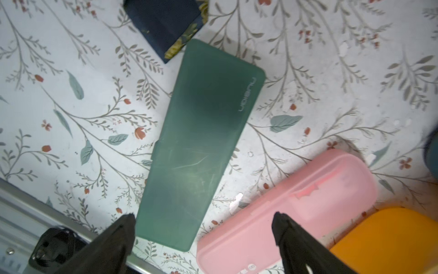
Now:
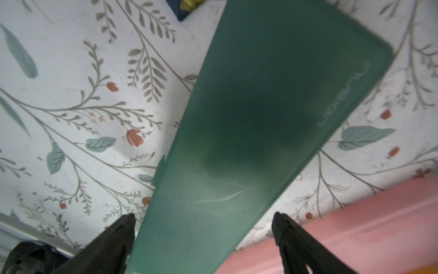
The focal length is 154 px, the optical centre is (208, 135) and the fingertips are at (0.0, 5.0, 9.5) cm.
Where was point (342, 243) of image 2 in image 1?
[286, 200]
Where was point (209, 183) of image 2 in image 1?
[185, 152]
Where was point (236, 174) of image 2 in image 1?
[201, 145]
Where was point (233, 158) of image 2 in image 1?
[197, 135]
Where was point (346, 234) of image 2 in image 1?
[288, 193]
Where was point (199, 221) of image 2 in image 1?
[181, 181]
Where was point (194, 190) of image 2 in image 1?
[176, 159]
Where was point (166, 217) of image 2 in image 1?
[160, 181]
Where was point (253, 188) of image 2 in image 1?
[212, 154]
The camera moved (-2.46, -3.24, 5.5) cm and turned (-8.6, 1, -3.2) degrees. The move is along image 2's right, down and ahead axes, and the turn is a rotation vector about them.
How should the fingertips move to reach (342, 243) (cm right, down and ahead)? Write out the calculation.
In image 1: (286, 200)
Lens distortion: small
With the camera's turn undone = (286, 200) rotated by (8.6, -1, 3.2) degrees = (276, 178)
Shift in x = 276 - 342 = -66 px
Pixels from centre = 276 - 208 = 68 px
Depth = (focal length · move right - pixels from centre · move ahead) / shift = (154 · (-2.46) - 68 · 5.5) / (-66) = (-378.84 - 374) / (-66) = -752.84 / (-66) = 11.4 cm
Right of the camera ≈ 10.1 cm
Down from the camera ≈ 7.5 cm
From the fingertips = (right, down, depth) - fingertips = (10.1, 7.5, 11.4) - (0.0, 5.0, 9.5) = (10.1, 2.5, 1.9) cm
Between the fingers? no
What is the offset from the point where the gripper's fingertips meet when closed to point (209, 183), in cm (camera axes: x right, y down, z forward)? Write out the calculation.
In image 1: (185, 152)
Lens distortion: small
With the camera's turn undone = (185, 152) rotated by (8.6, -1, 3.2) degrees = (182, 127)
Shift in y = 127 - 183 = -56 px
Pixels from centre = 127 - 135 = -8 px
Depth = (focal length · move down - pixels from centre · move ahead) / shift = (154 · (-3.24) - (-8) · 5.5) / (-56) = (-498.96 - (-44)) / (-56) = -454.96 / (-56) = 8.1 cm
Right of the camera = (x - centre x) · depth / focal length = (209 - 208) · 8.1 / 154 = 0.1 cm
Down from the camera = (y - centre y) · depth / focal length = (183 - 135) · 8.1 / 154 = 2.5 cm
From the fingertips = (right, down, depth) - fingertips = (0.1, 2.5, 8.1) - (0.0, 5.0, 9.5) = (0.1, -2.5, -1.4) cm
Between the fingers? no
